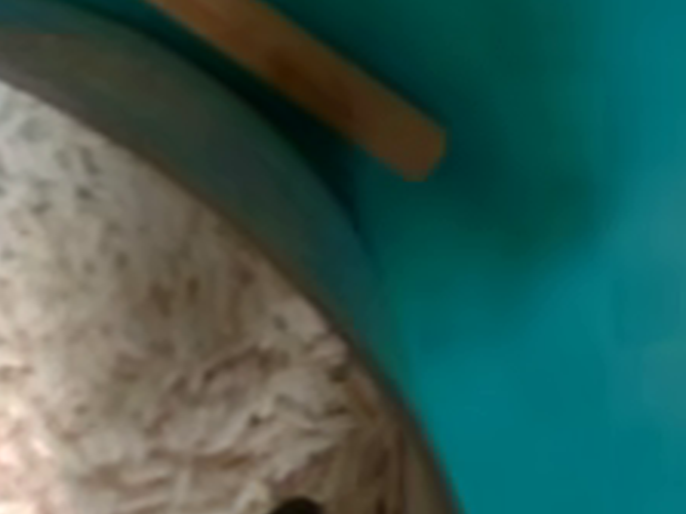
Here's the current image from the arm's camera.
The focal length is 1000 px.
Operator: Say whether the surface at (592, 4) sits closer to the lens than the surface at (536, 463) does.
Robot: Yes
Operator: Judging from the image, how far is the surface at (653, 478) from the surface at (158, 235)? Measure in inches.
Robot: 2.8 inches
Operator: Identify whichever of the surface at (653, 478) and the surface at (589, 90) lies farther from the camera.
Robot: The surface at (653, 478)
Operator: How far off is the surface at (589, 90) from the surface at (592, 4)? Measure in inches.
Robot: 0.4 inches
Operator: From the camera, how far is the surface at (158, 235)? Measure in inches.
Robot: 5.0 inches
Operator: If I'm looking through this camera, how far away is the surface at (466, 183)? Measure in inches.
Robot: 4.6 inches
